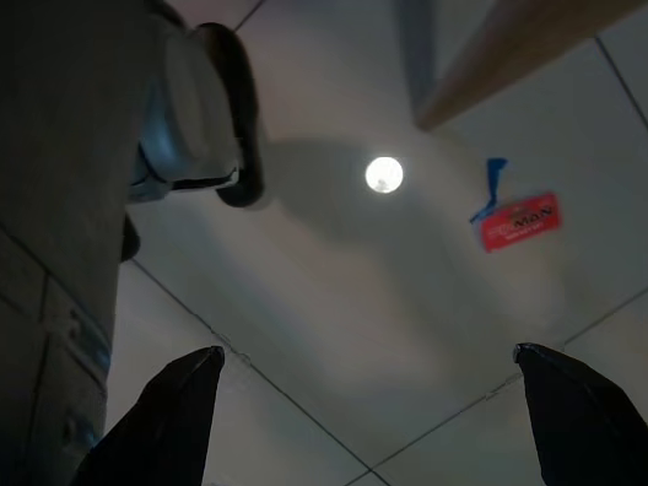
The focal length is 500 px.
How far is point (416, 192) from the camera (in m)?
0.58
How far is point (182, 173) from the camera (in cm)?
26.4
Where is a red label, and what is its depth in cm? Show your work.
Location: (529, 217)
Opposite edges: (481, 235), (558, 206)
Apparent size = sqrt((558 - 481)^2 + (235 - 206)^2) = 82 px
Real size: about 9.5 cm
Depth = focal length * real size / apparent size = 500 * 9.5 / 82 = 57.9 cm
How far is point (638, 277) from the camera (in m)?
0.62
